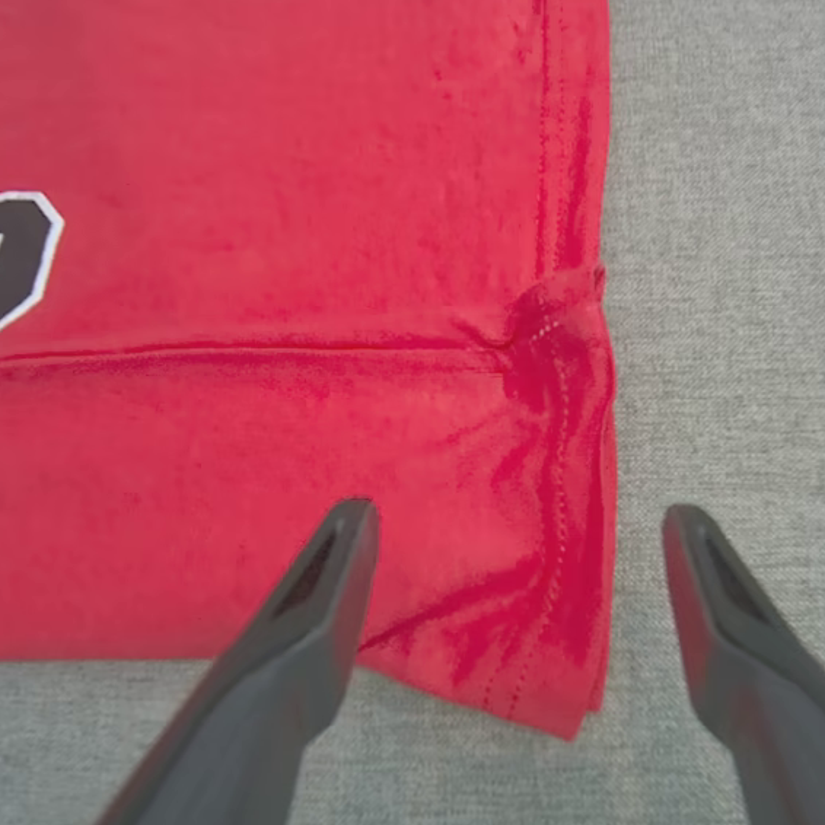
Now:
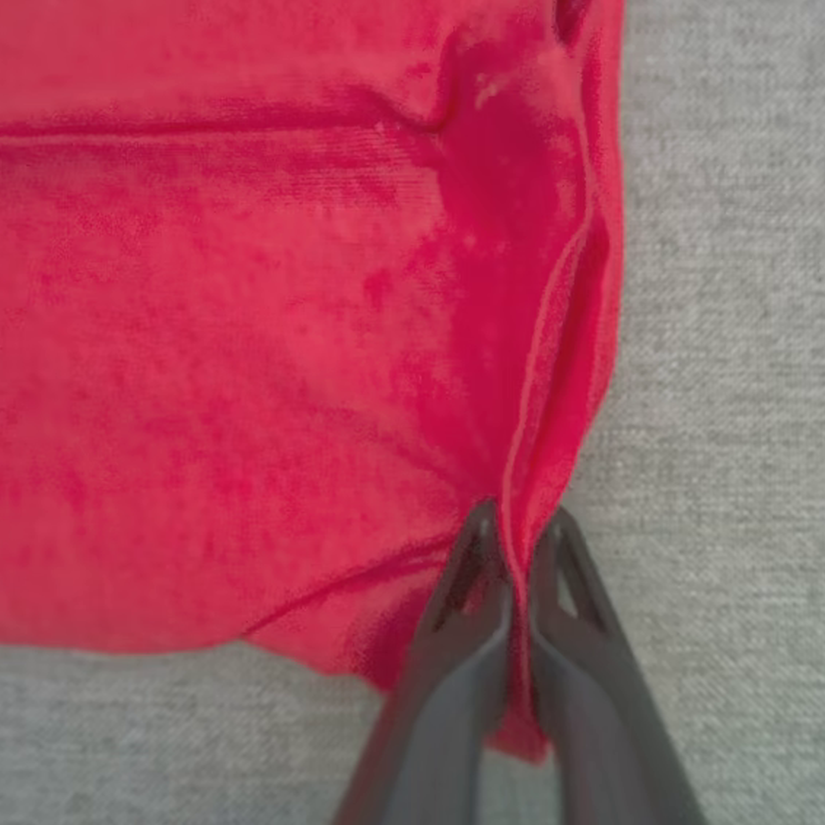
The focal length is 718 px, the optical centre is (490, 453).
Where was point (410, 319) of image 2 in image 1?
[465, 459]
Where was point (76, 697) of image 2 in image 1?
hidden
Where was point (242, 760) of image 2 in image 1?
[350, 752]
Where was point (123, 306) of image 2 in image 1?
[287, 452]
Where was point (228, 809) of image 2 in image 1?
[338, 788]
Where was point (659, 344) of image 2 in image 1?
[624, 472]
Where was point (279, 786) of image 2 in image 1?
[374, 771]
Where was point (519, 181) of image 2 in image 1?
[532, 375]
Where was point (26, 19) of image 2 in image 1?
[235, 283]
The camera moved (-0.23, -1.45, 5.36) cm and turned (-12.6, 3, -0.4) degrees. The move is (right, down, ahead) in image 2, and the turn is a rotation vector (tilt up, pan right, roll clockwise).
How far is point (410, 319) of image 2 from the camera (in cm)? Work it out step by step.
Match in image 1: (465, 459)
Lens distortion: small
With the camera's turn undone = (465, 459) rotated by (12.6, -3, 0.4) degrees = (427, 298)
Shift in y = 298 - 319 = -21 px
Pixels from centre = 298 - 453 = -155 px
Depth = (focal length · move down - pixels from centre · move ahead) / shift = (718 · (-1.45) - (-155) · 5.36) / (-21) = (-1041.1 - (-830.8)) / (-21) = -210.3 / (-21) = 10.0 cm
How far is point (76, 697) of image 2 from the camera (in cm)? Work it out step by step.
Match in image 1: hidden, so can't triangulate
Estimated depth ≈ 9.8 cm
